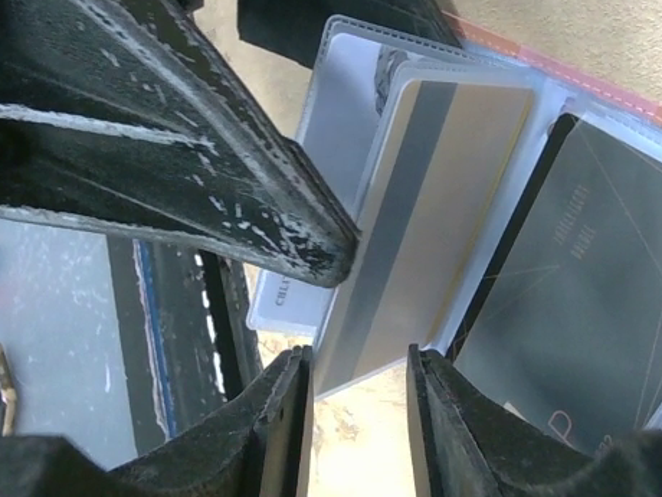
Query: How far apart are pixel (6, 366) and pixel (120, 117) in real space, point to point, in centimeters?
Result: About 60.2 cm apart.
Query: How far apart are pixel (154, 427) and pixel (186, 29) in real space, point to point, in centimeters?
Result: About 30.0 cm apart.
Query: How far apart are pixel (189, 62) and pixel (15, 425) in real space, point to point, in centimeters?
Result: About 62.3 cm apart.
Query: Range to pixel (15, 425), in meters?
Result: The depth is 0.622 m.
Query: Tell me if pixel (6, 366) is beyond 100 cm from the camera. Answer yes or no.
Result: no
